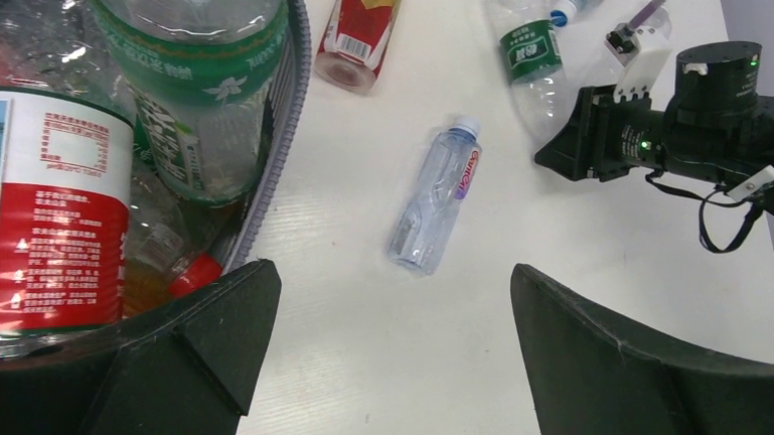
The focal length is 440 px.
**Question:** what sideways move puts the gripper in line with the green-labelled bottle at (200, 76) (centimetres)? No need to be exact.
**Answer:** left: 7 centimetres

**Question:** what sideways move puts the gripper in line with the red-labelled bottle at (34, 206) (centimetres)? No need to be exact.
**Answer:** left: 13 centimetres

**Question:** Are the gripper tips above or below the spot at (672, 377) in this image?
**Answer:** above

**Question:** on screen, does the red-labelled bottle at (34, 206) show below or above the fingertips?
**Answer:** above

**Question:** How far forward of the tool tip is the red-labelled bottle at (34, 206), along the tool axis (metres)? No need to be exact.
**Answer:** 0.02 metres

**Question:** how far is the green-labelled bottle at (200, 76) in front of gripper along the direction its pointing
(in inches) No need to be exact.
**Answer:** 2 inches

